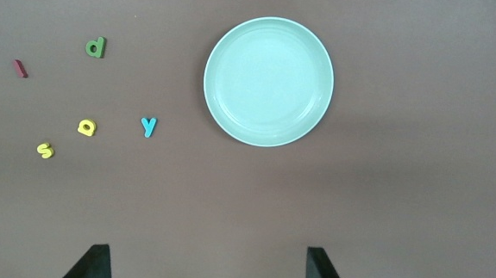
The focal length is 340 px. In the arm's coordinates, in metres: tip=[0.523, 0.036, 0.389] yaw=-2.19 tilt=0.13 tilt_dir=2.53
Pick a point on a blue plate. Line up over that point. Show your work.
Blue plate: at (268, 73)
Going straight down, the gripper lands at: (223, 111)
Error right in the image ≈ 0.073 m
Error up in the image ≈ 0.058 m
Image right, in the arm's axes = (cos(yaw), sin(yaw)) = (cos(-2.19), sin(-2.19)) = (-0.580, -0.814)
Image up, in the arm's axes = (-sin(yaw), cos(yaw)) = (0.814, -0.580)
Move = error right × image right + error up × image up = 0.073 × (-0.580, -0.814) + 0.058 × (0.814, -0.580) = (0.005, -0.093) m
Goal = tip + move = (0.523, 0.036) + (0.005, -0.093) = (0.528, -0.057) m
Distance to move = √(0.005² + (-0.093)²) = 0.093 m
Lined up already (within 0.02 m)? 0.093 ≥ 0.02, so no
